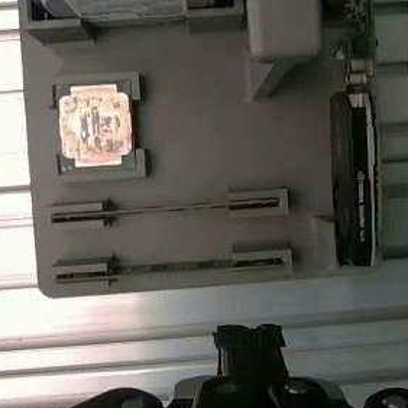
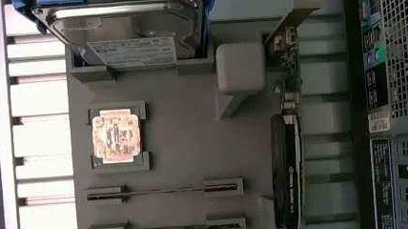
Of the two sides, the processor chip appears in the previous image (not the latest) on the left.
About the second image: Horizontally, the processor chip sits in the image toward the left.
